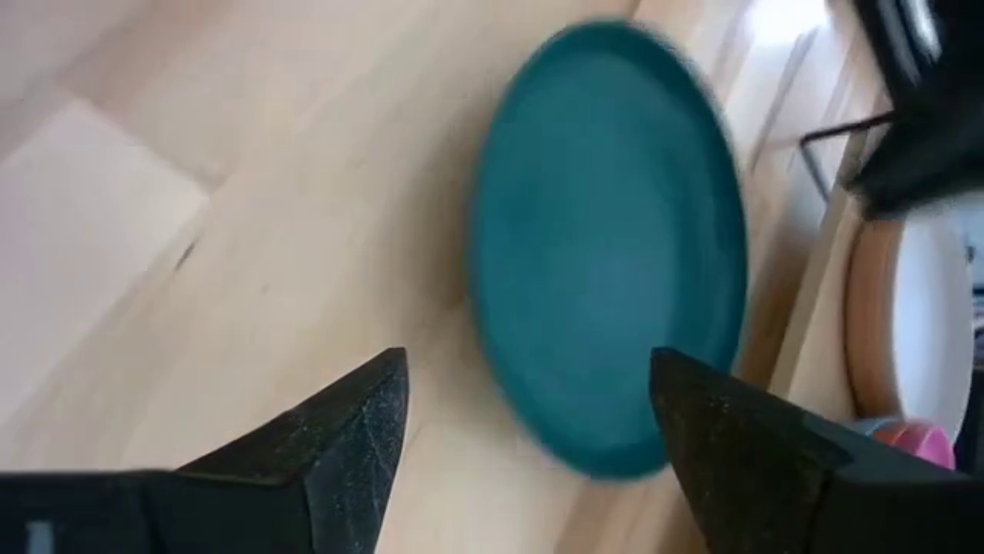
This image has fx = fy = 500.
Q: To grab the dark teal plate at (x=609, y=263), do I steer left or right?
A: right
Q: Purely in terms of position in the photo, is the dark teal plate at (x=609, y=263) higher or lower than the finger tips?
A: higher
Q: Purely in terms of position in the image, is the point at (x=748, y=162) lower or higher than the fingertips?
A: higher
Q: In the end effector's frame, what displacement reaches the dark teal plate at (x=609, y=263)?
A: right 1.9 inches, down 0.9 inches, forward 5.4 inches
